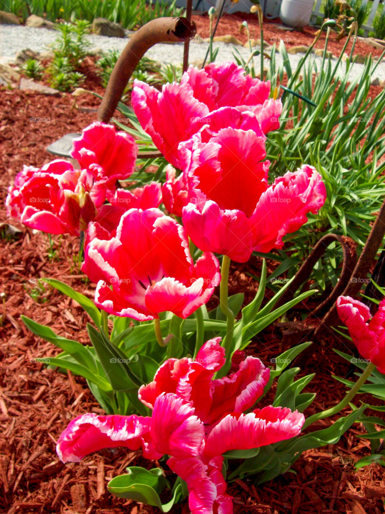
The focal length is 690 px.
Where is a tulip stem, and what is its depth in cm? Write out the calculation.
Position in the image: (225, 304)
Edge pixels: (224, 255), (228, 358)
Size in the image = √((228 − 224)² + (358 − 255)²) = 103 px
Actual size ≈ 10.0 cm
Distance from the camera = focal length × actual size / size in the image = 690 × 10.0 / 103 = 67.0 cm
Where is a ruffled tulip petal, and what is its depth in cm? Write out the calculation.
Position in the image: (104, 435)
Edge pixels: (58, 440), (148, 431)
Size in the image = √((148 − 58)² + (440 − 431)²) = 90 px
Actual size ≈ 8.1 cm
Distance from the camera = focal length × actual size / size in the image = 690 × 8.1 / 90 = 62.1 cm
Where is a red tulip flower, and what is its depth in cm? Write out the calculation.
Position in the image: (201, 105)
Edge pixels: (137, 117), (269, 92)
Size in the image = √((269 − 137)² + (117 − 92)²) = 134 px
Actual size ≈ 13.1 cm
Distance from the camera = focal length × actual size / size in the image = 690 × 13.1 / 134 = 67.5 cm
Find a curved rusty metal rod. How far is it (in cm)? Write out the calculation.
Position in the image: (136, 54)
Edge pixels: (97, 118), (179, 17)
Size in the image = √((179 − 97)² + (118 − 17)²) = 130 px
Actual size ≈ 15.9 cm
Distance from the camera = focal length × actual size / size in the image = 690 × 15.9 / 130 = 84.4 cm
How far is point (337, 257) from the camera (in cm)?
107.4
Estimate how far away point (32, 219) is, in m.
0.680
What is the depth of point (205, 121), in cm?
64.3
